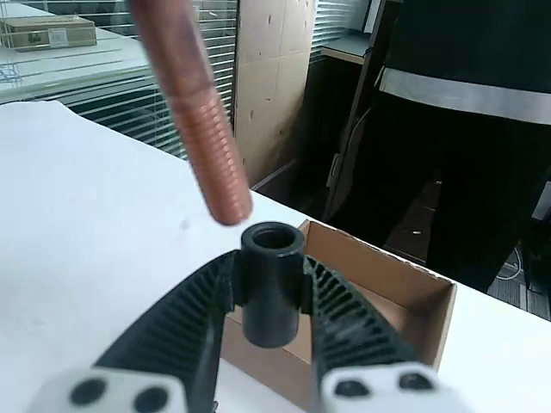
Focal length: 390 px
**Question:** How far does the camera sit from pixel (440, 265)? Write numbers in words.
**Answer:** Thirty-six inches

**Question:** How far back from the lens is pixel (400, 27)? Write numbers in words.
**Answer:** Thirty inches

**Question:** the depth at pixel (145, 396)? Write numbers in words.
**Answer:** Three inches

